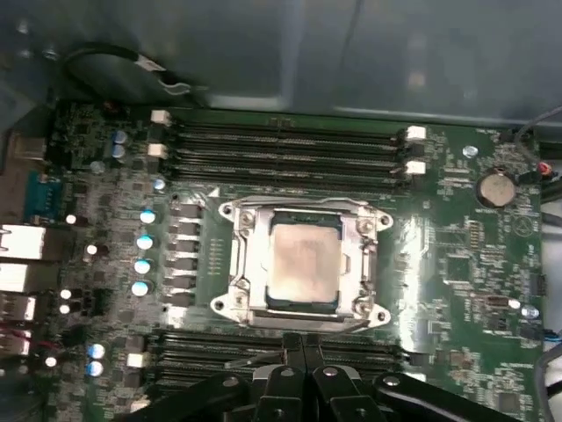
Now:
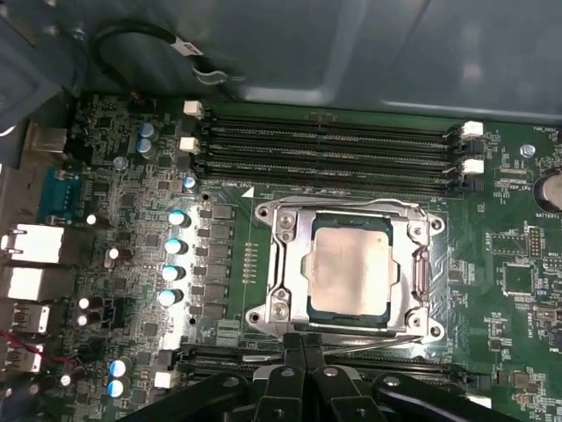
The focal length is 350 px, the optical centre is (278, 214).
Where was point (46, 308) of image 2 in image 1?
[32, 298]
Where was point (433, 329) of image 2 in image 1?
[379, 314]
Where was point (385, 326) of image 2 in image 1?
[335, 312]
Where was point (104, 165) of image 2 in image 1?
[83, 169]
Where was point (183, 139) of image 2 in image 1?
[151, 145]
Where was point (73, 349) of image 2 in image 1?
[57, 334]
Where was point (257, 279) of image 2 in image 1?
[221, 270]
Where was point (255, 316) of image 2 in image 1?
[220, 304]
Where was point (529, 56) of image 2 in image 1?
[453, 71]
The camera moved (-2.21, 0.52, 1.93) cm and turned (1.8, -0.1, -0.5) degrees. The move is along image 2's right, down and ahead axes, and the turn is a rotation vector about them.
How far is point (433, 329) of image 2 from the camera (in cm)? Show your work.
Same point in image 1: (379, 314)
Lens distortion: small
Without the rotation = (379, 314) rotated by (-1.8, 0.1, 0.5) degrees = (380, 327)
Disparity in x = 380 - 433 = -53 px
Pixels from centre = 380 - 278 = 102 px
Depth = (focal length * move right - pixels from centre * move ahead) / disparity = (350 * (-2.21) - 102 * 1.93) / (-53) = (-773.5 - 196.86) / (-53) = -970.36 / (-53) = 18.3 cm
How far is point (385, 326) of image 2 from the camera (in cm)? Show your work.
Same point in image 1: (335, 312)
Lens distortion: small
Without the rotation = (335, 312) rotated by (-1.8, 0.1, 0.5) degrees = (335, 325)
Disparity in x = 335 - 385 = -50 px
Pixels from centre = 335 - 278 = 57 px
Depth = (focal length * move right - pixels from centre * move ahead) / disparity = (350 * (-2.21) - 57 * 1.93) / (-50) = (-773.5 - 110.01) / (-50) = -883.51 / (-50) = 17.7 cm
